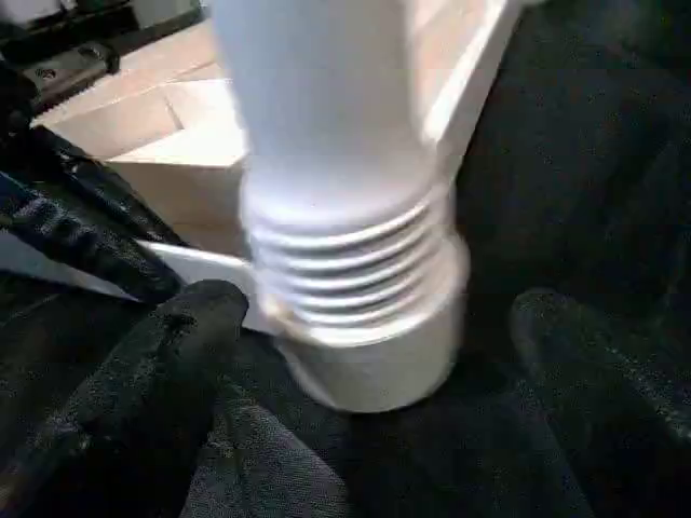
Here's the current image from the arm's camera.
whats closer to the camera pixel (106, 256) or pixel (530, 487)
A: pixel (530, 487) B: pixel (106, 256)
A

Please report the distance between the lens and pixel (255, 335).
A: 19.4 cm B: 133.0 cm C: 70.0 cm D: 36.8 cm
A

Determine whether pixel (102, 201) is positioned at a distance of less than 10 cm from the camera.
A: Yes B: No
B

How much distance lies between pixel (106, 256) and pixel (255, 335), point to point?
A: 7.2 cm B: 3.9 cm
A

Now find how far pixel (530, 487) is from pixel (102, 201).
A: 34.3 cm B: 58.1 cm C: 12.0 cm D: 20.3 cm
D

